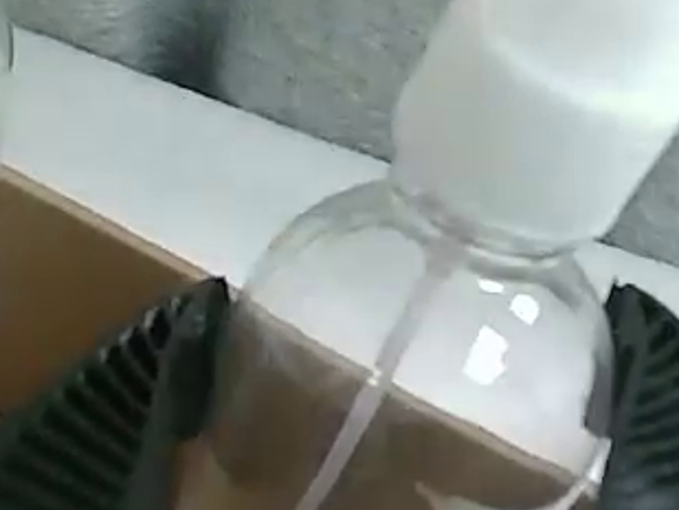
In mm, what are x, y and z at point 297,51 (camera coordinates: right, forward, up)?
(-14, 326, 68)

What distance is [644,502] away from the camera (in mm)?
91

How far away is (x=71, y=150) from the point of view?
0.299m

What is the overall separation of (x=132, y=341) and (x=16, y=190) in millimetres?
72

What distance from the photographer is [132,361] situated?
0.376ft

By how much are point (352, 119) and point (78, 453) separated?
24.6 cm

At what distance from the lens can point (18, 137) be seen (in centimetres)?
29.7

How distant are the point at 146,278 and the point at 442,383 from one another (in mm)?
80

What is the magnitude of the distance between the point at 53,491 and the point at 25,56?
27.5 cm

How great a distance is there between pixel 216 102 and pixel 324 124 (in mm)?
41

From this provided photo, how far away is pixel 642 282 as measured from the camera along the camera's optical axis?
0.323 meters

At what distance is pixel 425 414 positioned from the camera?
0.108 metres

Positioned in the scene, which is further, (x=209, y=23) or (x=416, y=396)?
(x=209, y=23)

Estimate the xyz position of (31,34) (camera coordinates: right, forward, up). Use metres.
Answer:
(-0.112, 0.353, 0.080)

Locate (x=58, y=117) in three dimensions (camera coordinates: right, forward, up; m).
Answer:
(-0.090, 0.314, 0.044)

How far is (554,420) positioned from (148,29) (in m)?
0.267

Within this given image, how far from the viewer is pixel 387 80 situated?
321mm

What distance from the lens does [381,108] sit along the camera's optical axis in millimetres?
328

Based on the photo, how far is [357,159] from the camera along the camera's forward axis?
1.118 ft
